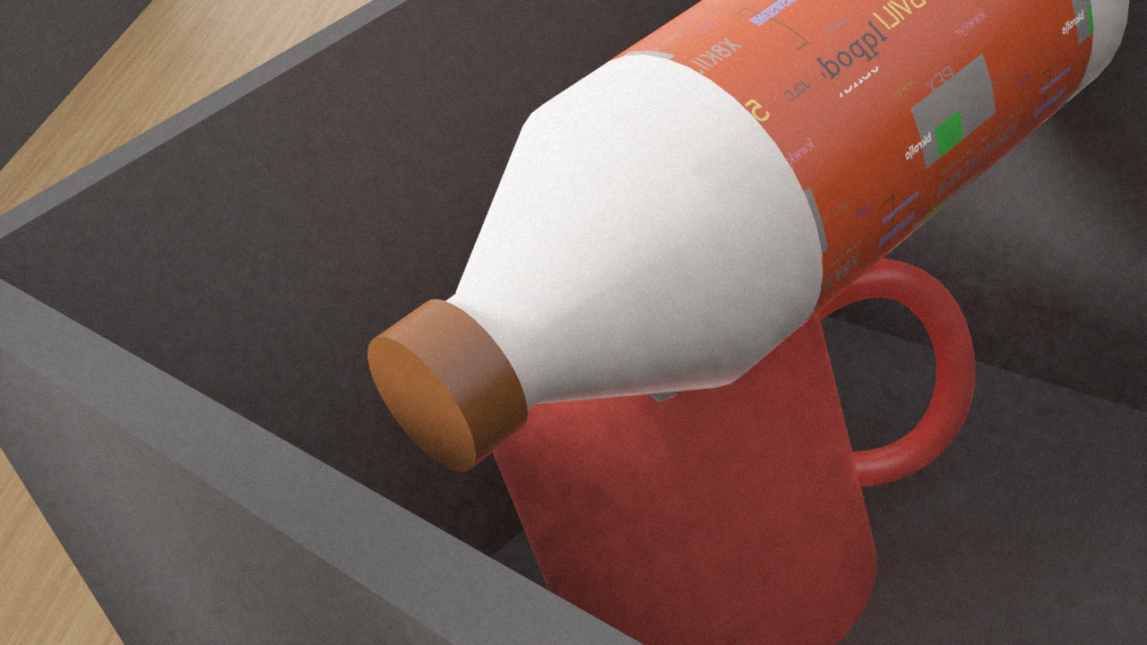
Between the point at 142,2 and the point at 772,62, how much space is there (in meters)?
0.888

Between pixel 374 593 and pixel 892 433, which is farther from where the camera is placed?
pixel 892 433

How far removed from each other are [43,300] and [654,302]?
0.156m

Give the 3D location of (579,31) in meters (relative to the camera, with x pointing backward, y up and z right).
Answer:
(-0.436, 0.084, 0.002)

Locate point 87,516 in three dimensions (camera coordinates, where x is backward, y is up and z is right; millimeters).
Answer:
(-328, -42, -106)

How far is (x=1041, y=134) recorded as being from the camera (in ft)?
1.319

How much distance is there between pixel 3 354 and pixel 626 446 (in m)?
0.136

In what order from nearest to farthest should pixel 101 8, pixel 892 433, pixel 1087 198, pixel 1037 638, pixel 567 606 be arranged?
pixel 567 606
pixel 1037 638
pixel 1087 198
pixel 892 433
pixel 101 8

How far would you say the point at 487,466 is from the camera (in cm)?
45.2

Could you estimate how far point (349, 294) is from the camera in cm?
40.4

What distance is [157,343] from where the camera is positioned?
370 mm

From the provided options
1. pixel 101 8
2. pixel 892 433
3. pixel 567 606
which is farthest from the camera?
pixel 101 8

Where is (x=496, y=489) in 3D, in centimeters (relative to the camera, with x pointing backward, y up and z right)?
(-45.7, -5.1, -2.3)

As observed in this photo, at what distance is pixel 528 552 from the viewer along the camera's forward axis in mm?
459

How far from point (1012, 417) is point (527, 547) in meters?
0.151

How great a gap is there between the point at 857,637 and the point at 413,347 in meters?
0.180

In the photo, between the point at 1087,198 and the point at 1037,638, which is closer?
the point at 1037,638

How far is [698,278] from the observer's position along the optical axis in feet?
0.906

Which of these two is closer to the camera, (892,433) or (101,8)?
(892,433)

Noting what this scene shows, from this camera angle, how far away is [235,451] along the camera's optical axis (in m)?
0.236

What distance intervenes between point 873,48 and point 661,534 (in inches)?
5.00

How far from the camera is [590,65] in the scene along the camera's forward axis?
441mm

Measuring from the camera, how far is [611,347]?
10.97 inches
